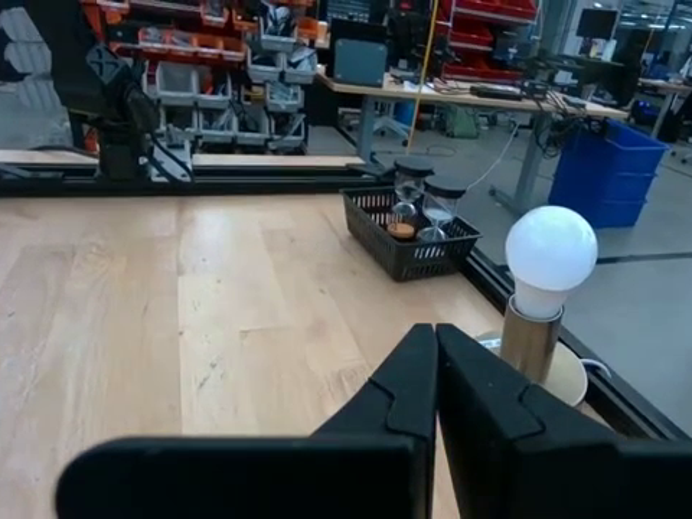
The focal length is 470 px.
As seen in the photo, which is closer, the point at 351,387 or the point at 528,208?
the point at 351,387

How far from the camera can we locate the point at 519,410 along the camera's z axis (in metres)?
0.063

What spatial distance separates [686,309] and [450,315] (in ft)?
7.743

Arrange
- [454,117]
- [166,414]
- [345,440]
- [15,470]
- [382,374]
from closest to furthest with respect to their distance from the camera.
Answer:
[345,440]
[382,374]
[15,470]
[166,414]
[454,117]

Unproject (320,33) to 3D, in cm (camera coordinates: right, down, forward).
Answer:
(-11.5, -106.0, 220.8)

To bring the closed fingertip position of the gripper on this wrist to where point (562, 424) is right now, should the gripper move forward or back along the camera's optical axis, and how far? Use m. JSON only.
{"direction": "back", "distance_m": 0.049}

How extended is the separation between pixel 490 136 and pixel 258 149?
9.974 ft

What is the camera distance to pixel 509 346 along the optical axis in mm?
337

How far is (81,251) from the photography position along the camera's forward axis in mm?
503

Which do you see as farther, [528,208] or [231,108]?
[528,208]

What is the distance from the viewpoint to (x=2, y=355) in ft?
1.187

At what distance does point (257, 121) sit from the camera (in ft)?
7.496

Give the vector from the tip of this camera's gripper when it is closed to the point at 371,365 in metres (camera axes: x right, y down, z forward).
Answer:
(0.001, 0.068, 0.276)

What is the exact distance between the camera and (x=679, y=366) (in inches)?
70.10

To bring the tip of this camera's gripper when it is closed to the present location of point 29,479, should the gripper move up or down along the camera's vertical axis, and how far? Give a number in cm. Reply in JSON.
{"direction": "down", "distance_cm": 10.5}

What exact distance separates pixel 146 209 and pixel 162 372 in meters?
0.314

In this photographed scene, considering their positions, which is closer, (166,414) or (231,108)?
(166,414)

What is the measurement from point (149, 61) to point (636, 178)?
284.5 cm

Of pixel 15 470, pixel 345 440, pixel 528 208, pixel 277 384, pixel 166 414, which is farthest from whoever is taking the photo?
pixel 528 208

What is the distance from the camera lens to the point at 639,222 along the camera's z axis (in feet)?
10.476

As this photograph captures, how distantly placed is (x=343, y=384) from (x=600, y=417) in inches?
7.90

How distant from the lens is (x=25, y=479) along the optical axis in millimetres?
277

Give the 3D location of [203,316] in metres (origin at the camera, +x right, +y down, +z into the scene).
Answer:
(-0.124, 0.050, 0.423)

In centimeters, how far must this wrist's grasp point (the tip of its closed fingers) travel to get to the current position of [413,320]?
34.2

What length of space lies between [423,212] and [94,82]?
15.70 inches

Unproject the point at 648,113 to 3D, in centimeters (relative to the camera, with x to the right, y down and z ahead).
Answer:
(297.3, -144.3, 432.8)

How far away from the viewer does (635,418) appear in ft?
1.072
